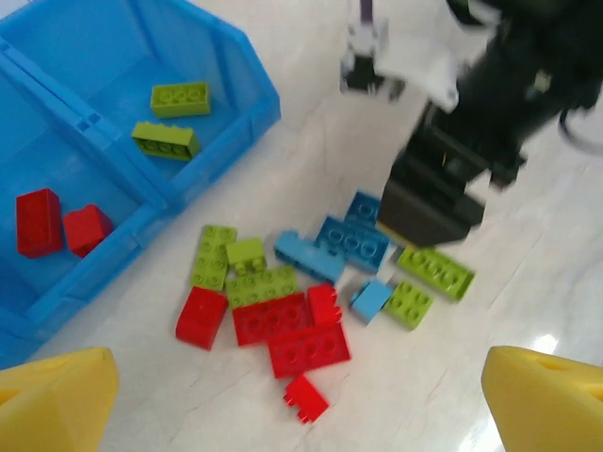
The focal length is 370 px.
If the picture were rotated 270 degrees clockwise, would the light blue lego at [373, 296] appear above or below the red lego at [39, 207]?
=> above
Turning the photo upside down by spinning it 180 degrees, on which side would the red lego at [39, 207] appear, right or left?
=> right
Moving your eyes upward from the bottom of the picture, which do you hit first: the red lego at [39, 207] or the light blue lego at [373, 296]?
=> the light blue lego
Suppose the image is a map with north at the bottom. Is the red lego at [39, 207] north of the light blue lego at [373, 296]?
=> no
